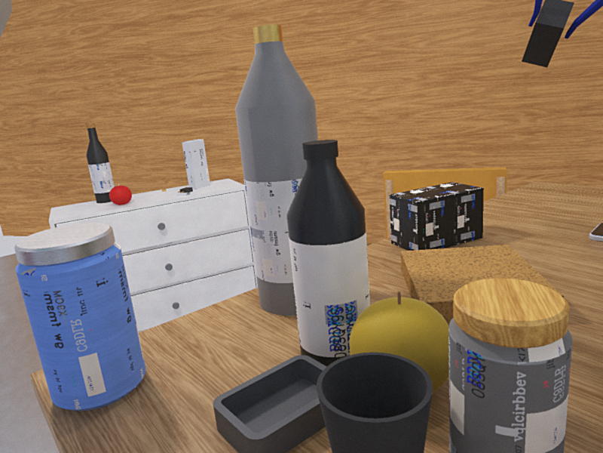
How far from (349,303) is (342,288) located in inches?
0.61

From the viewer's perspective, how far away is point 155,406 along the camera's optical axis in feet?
1.294

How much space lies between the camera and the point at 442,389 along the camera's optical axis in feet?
1.253

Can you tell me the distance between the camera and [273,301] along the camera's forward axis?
0.535 meters

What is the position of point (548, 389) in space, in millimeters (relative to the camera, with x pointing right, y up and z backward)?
(124, -82, -234)

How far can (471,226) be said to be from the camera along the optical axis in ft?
2.331

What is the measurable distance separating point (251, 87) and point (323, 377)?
0.314m

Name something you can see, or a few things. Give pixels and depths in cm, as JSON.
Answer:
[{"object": "bottle", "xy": [327, 255], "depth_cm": 38.8}, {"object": "tray", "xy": [272, 406], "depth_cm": 37.6}, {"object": "jar", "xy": [81, 314], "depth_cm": 37.1}]

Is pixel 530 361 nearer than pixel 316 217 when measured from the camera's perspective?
Yes

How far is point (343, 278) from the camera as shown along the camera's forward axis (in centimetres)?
39.5

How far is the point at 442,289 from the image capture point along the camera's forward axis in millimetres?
499

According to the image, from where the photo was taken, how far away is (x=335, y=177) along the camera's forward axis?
1.284 feet

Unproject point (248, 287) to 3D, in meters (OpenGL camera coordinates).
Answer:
(-0.223, -0.254, -1.957)

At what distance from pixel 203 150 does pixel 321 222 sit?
5.348 feet

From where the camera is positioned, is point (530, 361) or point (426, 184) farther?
point (426, 184)

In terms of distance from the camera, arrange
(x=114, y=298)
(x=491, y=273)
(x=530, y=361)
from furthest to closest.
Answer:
(x=491, y=273), (x=114, y=298), (x=530, y=361)

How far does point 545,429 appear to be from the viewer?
0.241 metres

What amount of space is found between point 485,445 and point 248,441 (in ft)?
0.500
